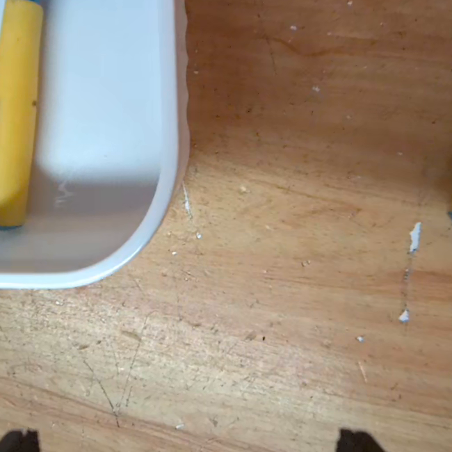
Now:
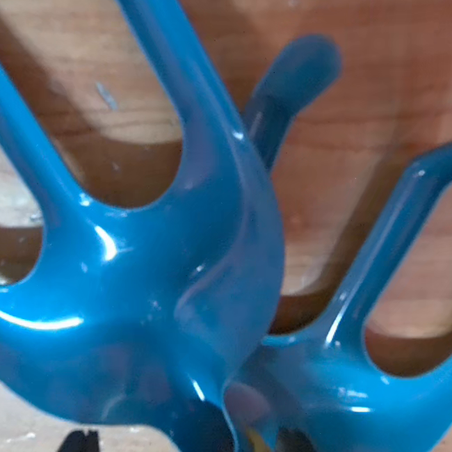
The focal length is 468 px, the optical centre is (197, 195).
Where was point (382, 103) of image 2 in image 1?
out of view
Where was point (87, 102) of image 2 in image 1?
out of view
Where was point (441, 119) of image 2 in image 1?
out of view
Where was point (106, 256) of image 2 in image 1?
out of view
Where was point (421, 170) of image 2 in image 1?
out of view
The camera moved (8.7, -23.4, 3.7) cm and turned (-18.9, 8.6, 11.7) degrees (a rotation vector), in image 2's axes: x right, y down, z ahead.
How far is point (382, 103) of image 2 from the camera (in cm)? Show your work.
Match in image 1: out of view, so can't triangulate
Estimated depth ≈ 8.7 cm
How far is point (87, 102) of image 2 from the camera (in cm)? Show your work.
Match in image 1: out of view, so can't triangulate
Estimated depth ≈ 8.8 cm
